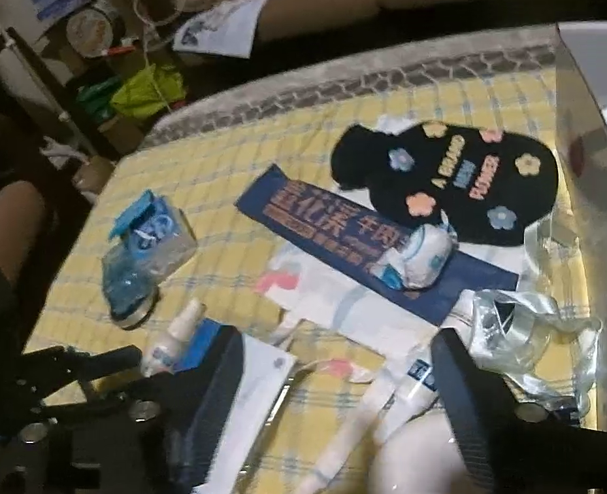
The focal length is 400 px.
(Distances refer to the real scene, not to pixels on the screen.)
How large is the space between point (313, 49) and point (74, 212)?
0.762 m

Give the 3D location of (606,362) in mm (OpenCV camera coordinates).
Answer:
(153, 62, 157)

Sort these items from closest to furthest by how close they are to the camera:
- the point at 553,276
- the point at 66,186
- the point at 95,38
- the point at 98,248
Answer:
the point at 553,276 → the point at 98,248 → the point at 66,186 → the point at 95,38

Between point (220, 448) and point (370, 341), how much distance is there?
0.393 ft

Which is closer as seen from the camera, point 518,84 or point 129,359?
point 129,359

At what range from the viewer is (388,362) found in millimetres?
240

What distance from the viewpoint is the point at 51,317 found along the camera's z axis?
0.433m

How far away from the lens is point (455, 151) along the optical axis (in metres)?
0.307

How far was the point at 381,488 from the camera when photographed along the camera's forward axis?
181 mm

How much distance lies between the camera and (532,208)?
252mm

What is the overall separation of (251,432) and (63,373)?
6.01 inches

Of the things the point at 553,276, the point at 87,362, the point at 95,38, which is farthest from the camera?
the point at 95,38

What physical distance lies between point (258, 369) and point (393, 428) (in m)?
0.093

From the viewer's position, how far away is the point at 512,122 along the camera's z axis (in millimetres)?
323

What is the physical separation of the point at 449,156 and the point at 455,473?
23.7 cm

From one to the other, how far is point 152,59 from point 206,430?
133.1 centimetres

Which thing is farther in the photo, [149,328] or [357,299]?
[149,328]

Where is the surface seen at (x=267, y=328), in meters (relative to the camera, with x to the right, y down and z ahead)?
(-0.027, 0.060, 0.295)

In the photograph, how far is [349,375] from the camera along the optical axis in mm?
248

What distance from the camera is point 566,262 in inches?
8.95

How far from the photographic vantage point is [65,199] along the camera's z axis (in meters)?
0.927

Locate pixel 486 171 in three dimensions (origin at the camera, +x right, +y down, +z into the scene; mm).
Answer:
(141, -58, 286)

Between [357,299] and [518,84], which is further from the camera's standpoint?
[518,84]
